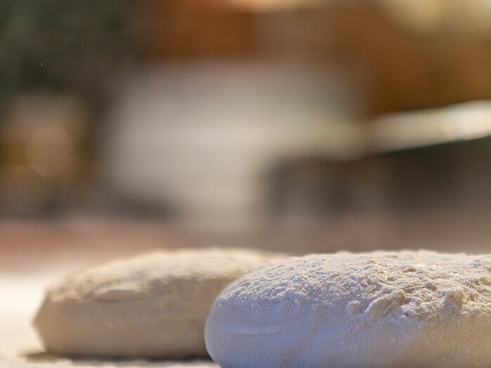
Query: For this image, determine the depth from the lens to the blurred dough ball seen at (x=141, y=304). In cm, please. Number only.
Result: 56
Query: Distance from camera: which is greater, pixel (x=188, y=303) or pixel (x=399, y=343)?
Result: pixel (x=188, y=303)
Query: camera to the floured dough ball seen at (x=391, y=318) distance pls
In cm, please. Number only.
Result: 46
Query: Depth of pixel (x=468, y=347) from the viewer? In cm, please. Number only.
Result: 46
